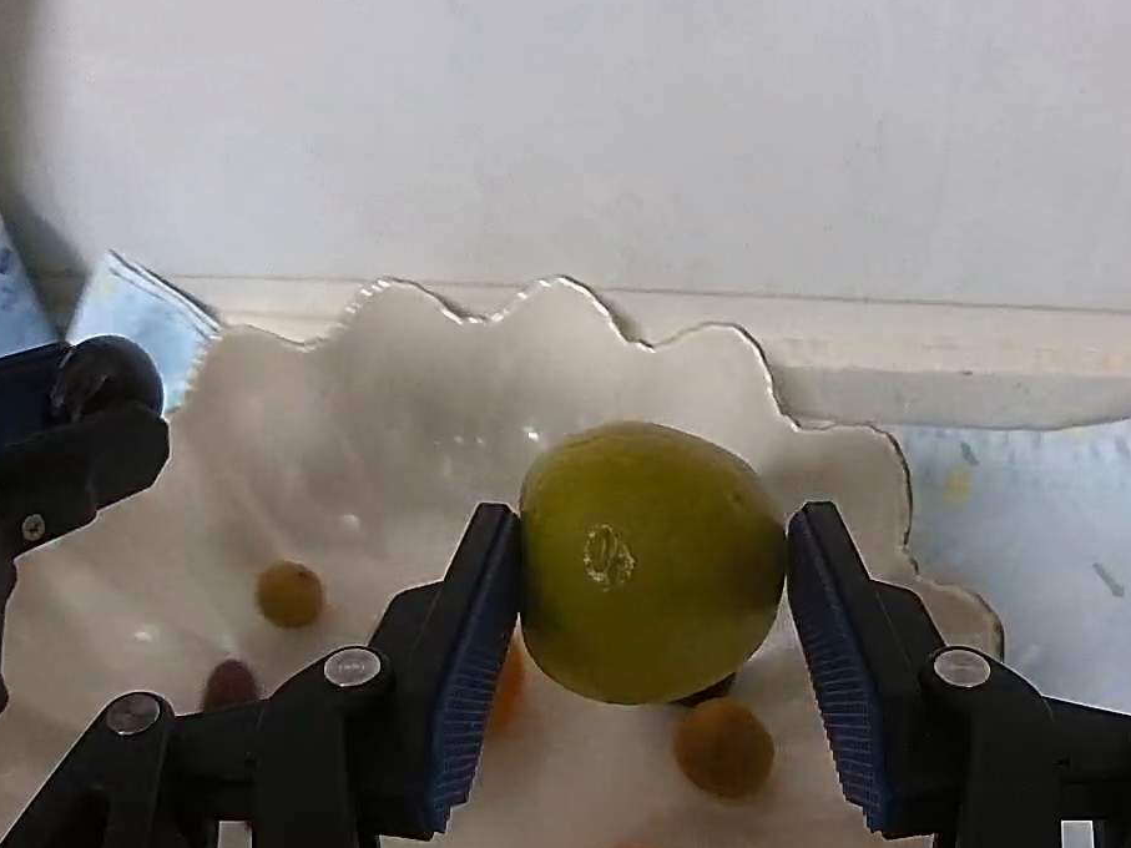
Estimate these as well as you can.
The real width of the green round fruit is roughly 3.8 centimetres.
